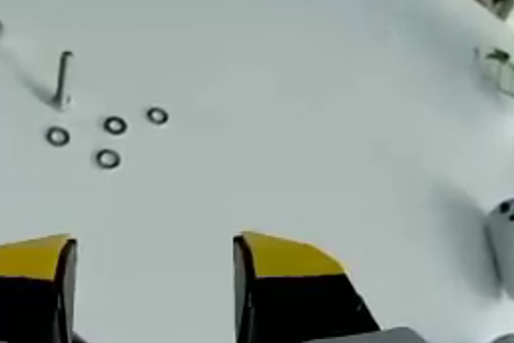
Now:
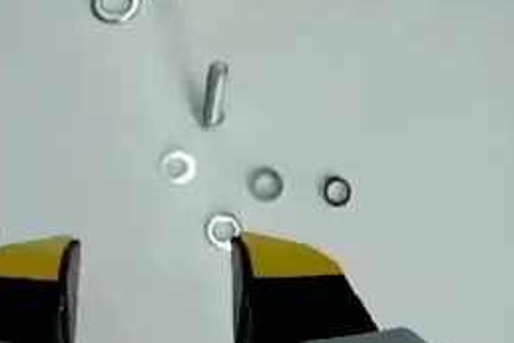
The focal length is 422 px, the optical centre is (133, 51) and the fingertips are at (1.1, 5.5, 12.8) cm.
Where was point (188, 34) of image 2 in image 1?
[22, 62]
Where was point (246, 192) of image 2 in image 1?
[104, 133]
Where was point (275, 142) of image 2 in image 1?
[111, 100]
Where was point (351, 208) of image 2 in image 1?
[171, 123]
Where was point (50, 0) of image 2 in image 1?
out of view
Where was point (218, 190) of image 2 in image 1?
[90, 139]
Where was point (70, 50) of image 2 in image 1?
out of view
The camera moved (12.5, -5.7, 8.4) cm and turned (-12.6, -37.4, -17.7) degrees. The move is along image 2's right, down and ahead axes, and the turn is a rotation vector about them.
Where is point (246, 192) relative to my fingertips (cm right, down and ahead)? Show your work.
Match in image 1: (104, 133)
Lens distortion: noticeable, but triangulation still works here
With the camera's turn undone = (104, 133) rotated by (12.6, 37.4, 17.7) degrees = (391, 77)
Shift in x = 391 − 246 = 145 px
Pixels from centre = 391 − 133 = 258 px
Depth = (focal length × move right − pixels from centre × move ahead) / shift = (422 × 12.5 − 258 × 8.4) / 145 = (5275 − 2167.2) / 145 = 3107.8 / 145 = 21.4 cm
Right of the camera ≈ 6.1 cm
Down from the camera ≈ 7.6 cm
Offset = (right, down, depth) − fingertips = (6.1, 7.6, 21.4) − (1.1, 5.5, 12.8) = (5.0, 2.1, 8.6) cm
Would closing now pinch that exact spot? no
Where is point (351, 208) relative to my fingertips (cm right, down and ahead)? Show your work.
Match in image 1: (171, 123)
Lens distortion: too large to triangulate
Depth ≈ 20.6 cm
Right of the camera ≈ 12.5 cm
Down from the camera ≈ 9.0 cm
Offset = (right, down, depth) − fingertips = (12.5, 9.0, 20.6) − (1.1, 5.5, 12.8) = (11.4, 3.5, 7.8) cm
Would closing now pinch that exact spot? no
